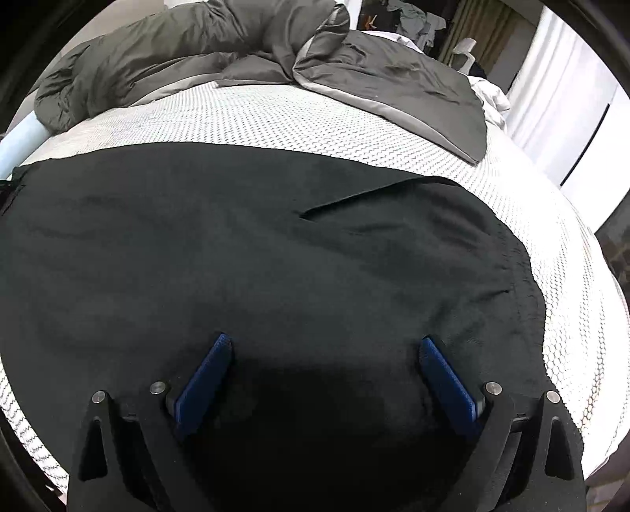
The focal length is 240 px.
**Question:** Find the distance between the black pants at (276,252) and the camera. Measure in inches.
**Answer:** About 7.1 in

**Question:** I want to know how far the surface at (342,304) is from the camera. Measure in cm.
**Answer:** About 16.1 cm

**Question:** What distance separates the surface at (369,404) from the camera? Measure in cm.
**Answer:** About 12.0 cm

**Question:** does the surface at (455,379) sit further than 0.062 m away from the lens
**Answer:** Yes

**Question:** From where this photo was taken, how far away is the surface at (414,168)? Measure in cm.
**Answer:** About 32.6 cm

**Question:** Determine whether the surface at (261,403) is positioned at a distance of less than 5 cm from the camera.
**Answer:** No

